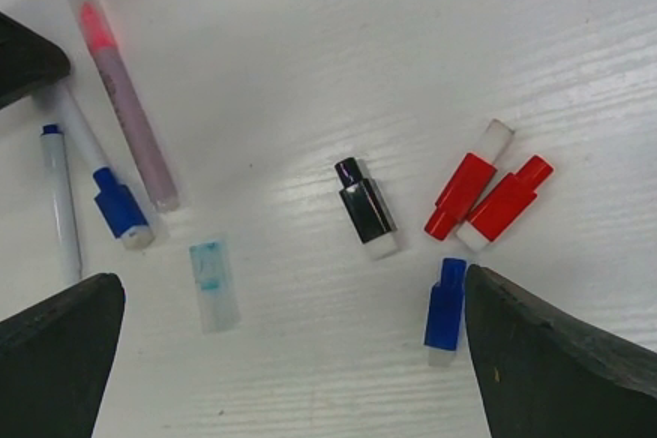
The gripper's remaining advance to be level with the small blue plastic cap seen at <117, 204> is nine centimetres.
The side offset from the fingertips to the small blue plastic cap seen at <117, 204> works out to eight centimetres left.
